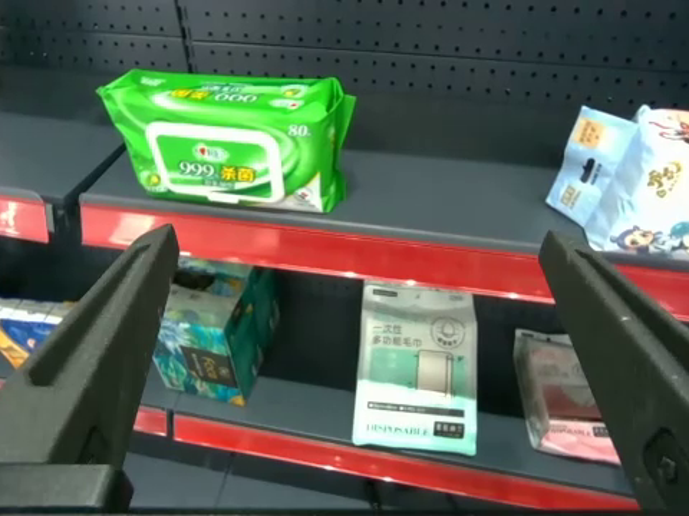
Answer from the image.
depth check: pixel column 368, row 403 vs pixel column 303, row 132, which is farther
Pixel column 368, row 403
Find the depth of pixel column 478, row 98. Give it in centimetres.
62.1 centimeters
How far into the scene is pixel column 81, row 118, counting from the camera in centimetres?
57.1 centimeters
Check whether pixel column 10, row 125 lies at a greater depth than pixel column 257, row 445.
No
